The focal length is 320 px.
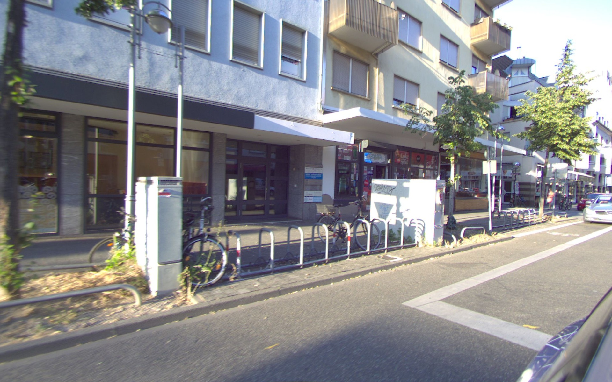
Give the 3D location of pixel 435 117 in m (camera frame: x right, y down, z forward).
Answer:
(4.81, -2.41, 11.42)

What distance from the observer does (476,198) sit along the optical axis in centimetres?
2008

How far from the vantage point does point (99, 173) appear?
11689 mm

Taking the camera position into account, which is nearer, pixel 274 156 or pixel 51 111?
pixel 51 111

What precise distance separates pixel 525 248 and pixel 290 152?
7928 mm

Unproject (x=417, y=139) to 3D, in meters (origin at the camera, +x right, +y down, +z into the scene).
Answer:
(5.83, -2.34, 15.98)

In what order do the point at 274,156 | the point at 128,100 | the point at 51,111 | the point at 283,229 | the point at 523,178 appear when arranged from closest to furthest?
1. the point at 128,100
2. the point at 51,111
3. the point at 283,229
4. the point at 274,156
5. the point at 523,178

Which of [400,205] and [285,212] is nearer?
[400,205]

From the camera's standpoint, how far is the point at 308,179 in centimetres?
1158

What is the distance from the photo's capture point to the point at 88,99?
19.9 feet

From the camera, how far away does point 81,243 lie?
21.8ft

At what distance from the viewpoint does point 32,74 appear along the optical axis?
11.5 feet

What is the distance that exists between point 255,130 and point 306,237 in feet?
10.8

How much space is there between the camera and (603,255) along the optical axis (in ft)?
23.8

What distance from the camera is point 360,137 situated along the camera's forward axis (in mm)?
13449

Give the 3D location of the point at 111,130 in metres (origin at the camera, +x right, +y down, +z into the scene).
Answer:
(-7.07, -2.01, 11.73)

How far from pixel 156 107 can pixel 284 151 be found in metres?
6.76

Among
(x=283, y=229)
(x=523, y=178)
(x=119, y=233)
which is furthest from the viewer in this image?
(x=523, y=178)

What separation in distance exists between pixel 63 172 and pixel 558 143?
21.5 metres

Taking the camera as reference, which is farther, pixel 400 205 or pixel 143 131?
pixel 143 131

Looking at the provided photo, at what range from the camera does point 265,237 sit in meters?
8.16

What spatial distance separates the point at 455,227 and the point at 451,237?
2.91 meters

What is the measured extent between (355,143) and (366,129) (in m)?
0.91
